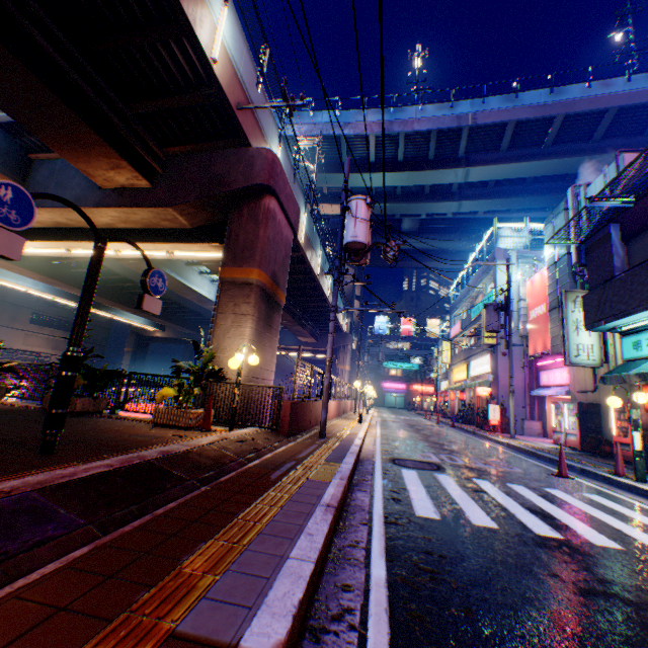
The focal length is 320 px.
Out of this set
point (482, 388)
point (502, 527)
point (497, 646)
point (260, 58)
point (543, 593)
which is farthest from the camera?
point (482, 388)

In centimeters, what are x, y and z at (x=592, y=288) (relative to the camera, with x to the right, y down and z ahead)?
(882, -118, 1062)

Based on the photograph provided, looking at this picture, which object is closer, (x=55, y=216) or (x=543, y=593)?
(x=543, y=593)

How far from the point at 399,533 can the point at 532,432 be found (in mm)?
20513

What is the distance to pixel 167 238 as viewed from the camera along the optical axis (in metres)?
12.5

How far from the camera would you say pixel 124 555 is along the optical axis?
8.00ft

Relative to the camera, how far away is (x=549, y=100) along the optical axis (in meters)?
26.0

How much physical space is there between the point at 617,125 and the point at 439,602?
123ft

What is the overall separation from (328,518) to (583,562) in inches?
113

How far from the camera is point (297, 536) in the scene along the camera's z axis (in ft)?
10.0

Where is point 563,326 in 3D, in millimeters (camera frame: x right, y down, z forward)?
(10595, 112, 14336)

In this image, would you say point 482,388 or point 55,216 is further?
point 482,388

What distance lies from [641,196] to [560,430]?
1111 cm

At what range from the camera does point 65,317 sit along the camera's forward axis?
158ft

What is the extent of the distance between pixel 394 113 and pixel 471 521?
33.1 m

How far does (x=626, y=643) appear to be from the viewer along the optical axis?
2.33 metres

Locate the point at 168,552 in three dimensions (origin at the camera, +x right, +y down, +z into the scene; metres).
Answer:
(-1.22, 1.79, 2.54)

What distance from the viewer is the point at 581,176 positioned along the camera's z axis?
32.0 metres

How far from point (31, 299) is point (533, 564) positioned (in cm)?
5773

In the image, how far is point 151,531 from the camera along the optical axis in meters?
2.87

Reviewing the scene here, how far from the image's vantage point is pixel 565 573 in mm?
3281

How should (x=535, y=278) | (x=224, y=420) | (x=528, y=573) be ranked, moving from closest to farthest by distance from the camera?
1. (x=528, y=573)
2. (x=224, y=420)
3. (x=535, y=278)

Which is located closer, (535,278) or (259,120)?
(259,120)
